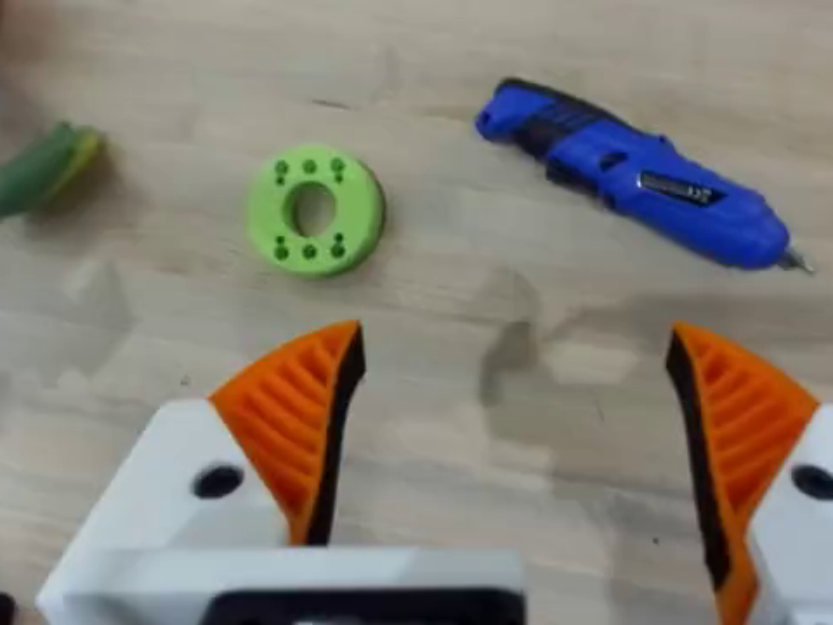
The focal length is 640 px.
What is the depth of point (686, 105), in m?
0.426
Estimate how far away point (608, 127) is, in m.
0.395
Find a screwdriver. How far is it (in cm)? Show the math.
Pixel: (642, 171)
Endpoints: (490, 99), (801, 257)
Size in pixels = √((801 - 490)² + (257 - 99)²) = 349 px
Real size ≈ 22.3 cm
Distance = focal length · real size / size in pixels = 640 · 22.3 / 349 = 40.9 cm
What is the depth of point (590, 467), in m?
0.420
